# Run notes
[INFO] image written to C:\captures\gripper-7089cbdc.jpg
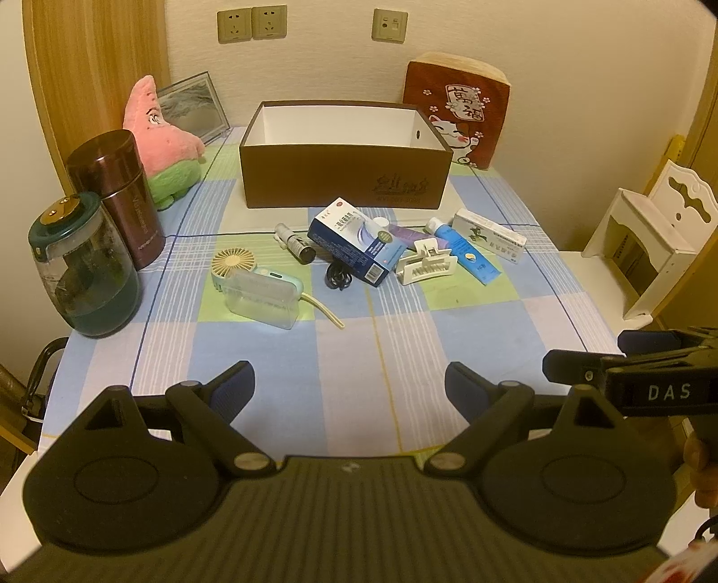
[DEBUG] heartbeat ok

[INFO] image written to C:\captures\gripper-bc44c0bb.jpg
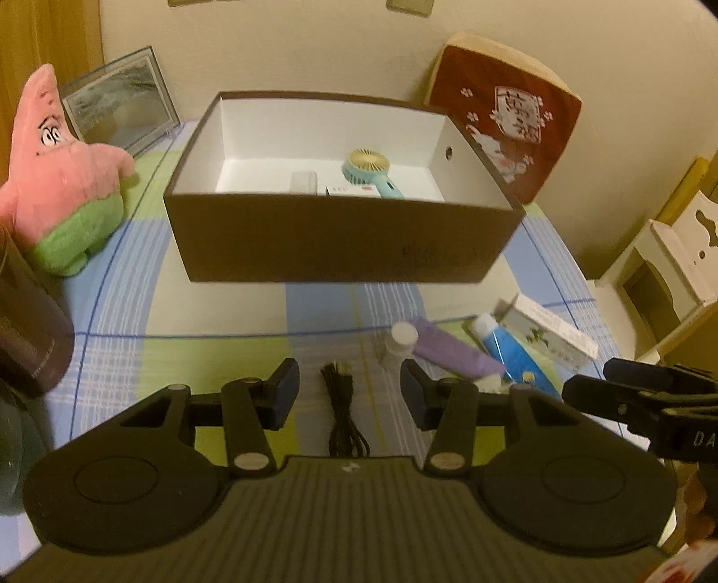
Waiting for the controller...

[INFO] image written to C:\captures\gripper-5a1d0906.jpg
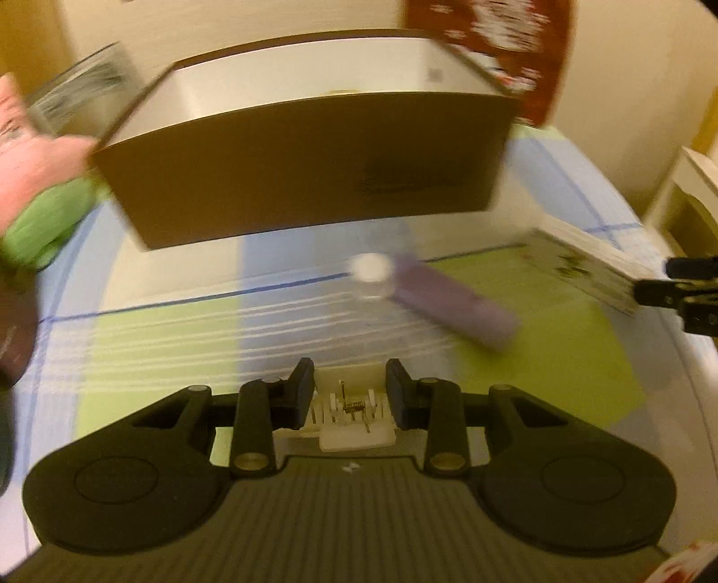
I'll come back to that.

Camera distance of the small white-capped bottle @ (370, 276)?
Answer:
20.4 centimeters
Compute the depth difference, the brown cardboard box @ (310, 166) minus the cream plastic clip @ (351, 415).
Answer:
9.7 centimeters
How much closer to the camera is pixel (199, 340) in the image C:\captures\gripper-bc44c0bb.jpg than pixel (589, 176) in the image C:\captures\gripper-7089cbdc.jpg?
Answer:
75.4 centimeters
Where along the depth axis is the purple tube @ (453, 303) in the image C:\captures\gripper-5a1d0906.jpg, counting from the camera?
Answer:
21.6 centimeters
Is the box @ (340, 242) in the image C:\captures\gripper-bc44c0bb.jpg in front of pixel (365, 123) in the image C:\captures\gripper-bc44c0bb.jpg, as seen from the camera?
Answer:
yes
